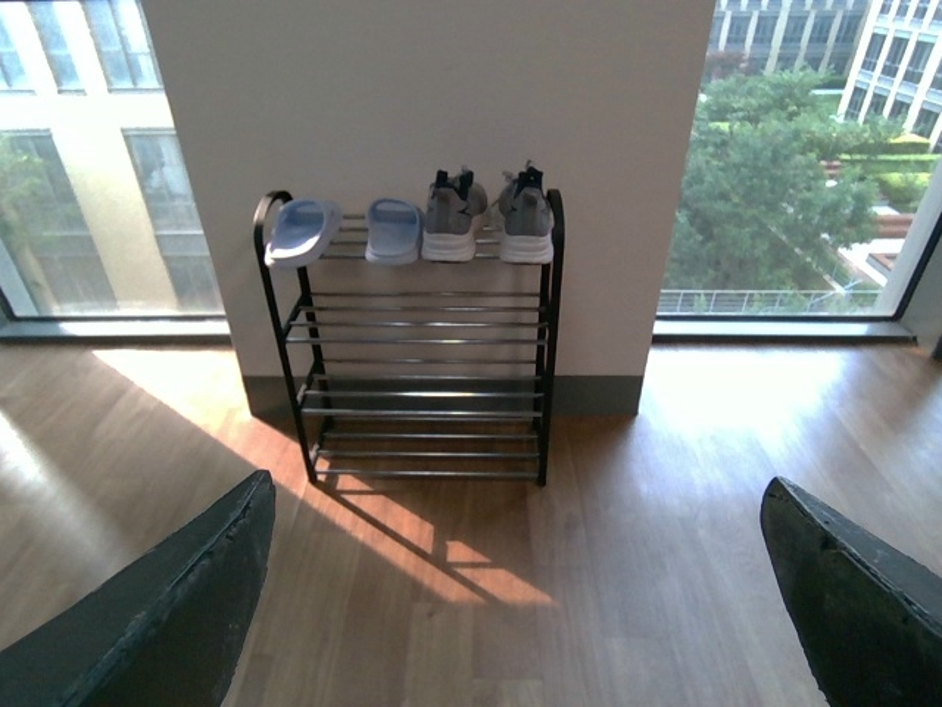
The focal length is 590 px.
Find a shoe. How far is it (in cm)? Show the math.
Pixel: (457, 214)
Edge pixels: (450, 261), (461, 171)
Span in pixels = √((461 - 450)² + (261 - 171)²) = 91 px
Real span ≈ 14.1 cm
Depth = focal length · real span / span in pixels = 590 · 14.1 / 91 = 91.4 cm
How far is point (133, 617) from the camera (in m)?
0.066
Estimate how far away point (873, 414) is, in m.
1.368
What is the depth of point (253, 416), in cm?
136.4
